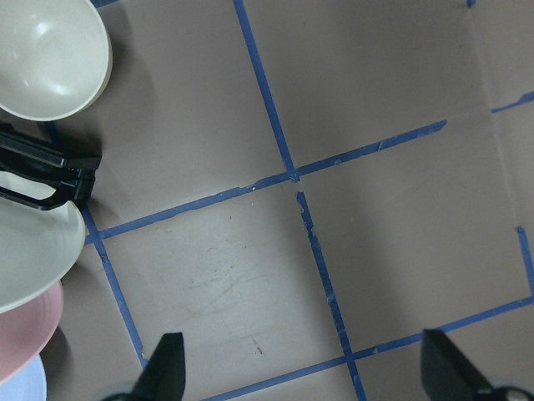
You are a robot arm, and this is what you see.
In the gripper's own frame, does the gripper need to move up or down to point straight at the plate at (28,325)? Move the gripper down.
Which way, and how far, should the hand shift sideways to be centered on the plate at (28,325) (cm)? Something like 26.0 cm to the left.
